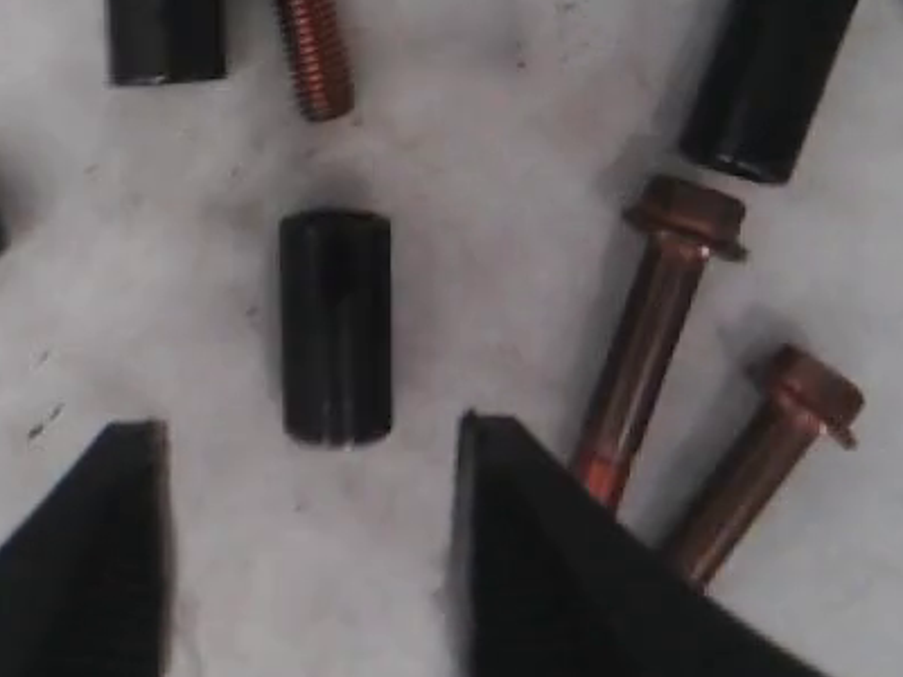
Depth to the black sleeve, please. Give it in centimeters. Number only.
17.1
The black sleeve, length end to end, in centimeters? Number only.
3.7
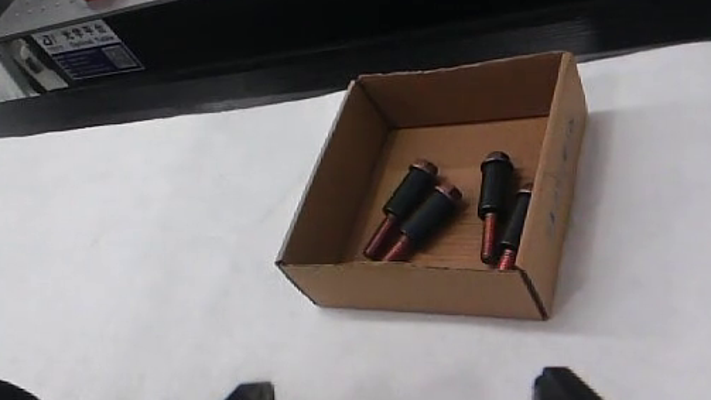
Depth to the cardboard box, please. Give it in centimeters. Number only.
35.3
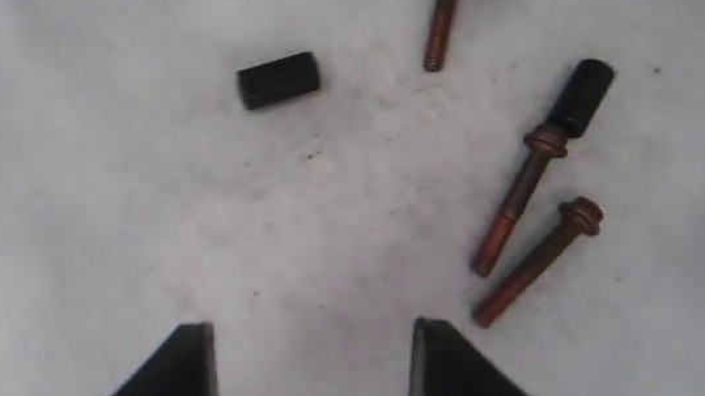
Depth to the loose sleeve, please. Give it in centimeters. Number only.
27.1
